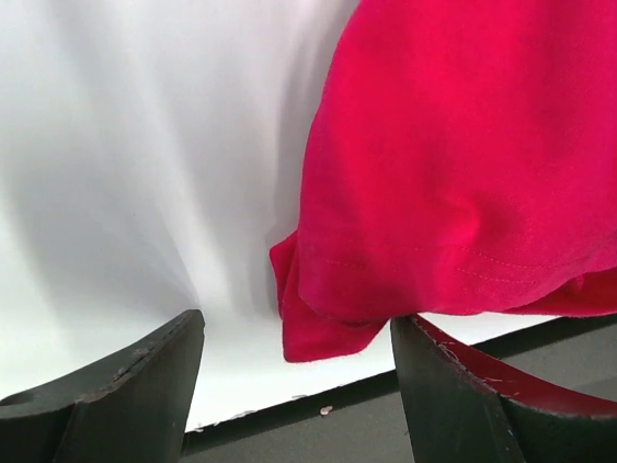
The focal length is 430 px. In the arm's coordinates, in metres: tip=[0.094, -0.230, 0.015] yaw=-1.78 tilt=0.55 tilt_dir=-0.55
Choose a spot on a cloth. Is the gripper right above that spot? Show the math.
Cloth: pixel (475, 183)
Spot straight below the gripper: (294, 317)
Error right in the picture ≈ 0.050 m
Error up in the picture ≈ 0.047 m
Picture right, in the arm's axes = (cos(yaw), sin(yaw)) = (cos(-1.78), sin(-1.78)) = (-0.208, -0.978)
Picture up, in the arm's axes = (-sin(yaw), cos(yaw)) = (0.978, -0.208)
Move = error right × picture right + error up × picture up = 0.050 × (-0.208, -0.978) + 0.047 × (0.978, -0.208) = (0.036, -0.059) m
New position = tip + move = (0.094, -0.230) + (0.036, -0.059) = (0.130, -0.289) m
Distance to move = √(0.036² + (-0.059)²) = 0.069 m
Lined up (within 0.02 m)? 0.069 ≥ 0.02, so no
